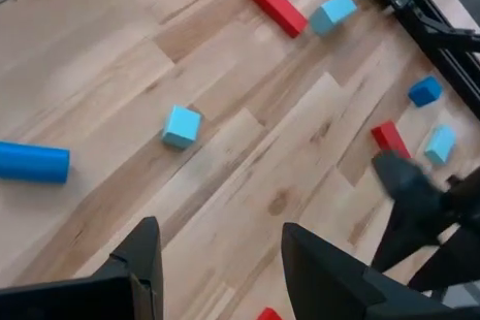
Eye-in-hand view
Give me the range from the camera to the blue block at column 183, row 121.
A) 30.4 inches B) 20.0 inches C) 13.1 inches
C
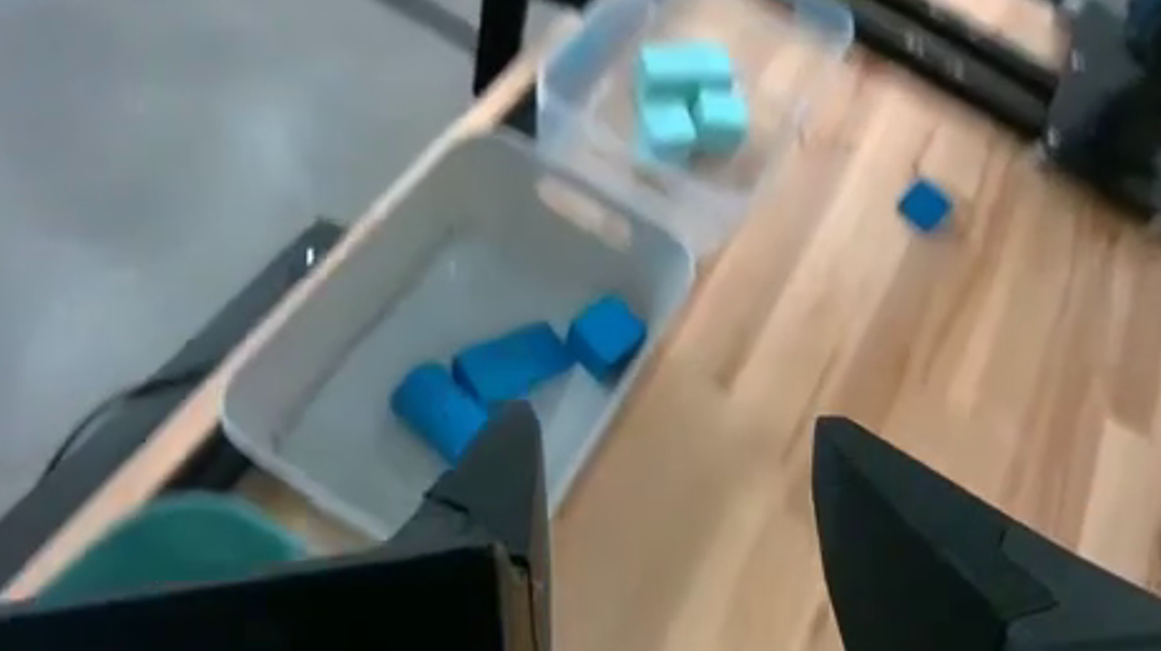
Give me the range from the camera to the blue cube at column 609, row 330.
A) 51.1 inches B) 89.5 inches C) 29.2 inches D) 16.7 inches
D
